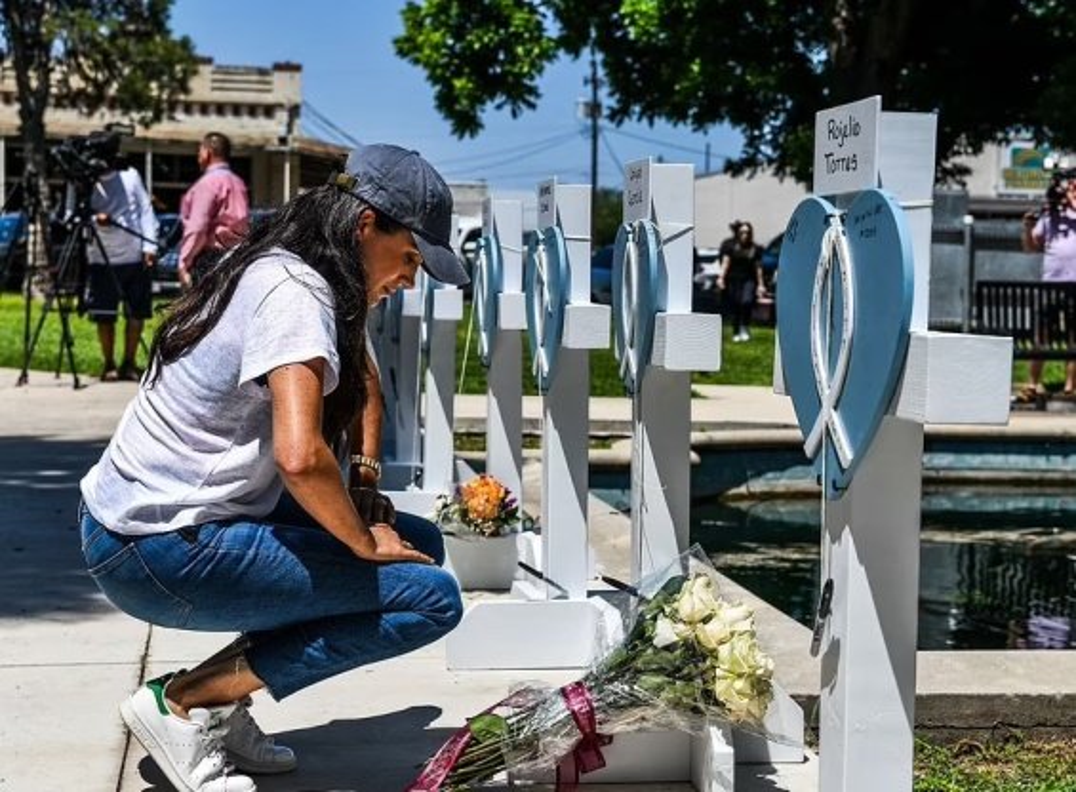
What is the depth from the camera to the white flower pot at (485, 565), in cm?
664.1
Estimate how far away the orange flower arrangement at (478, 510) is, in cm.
655.1
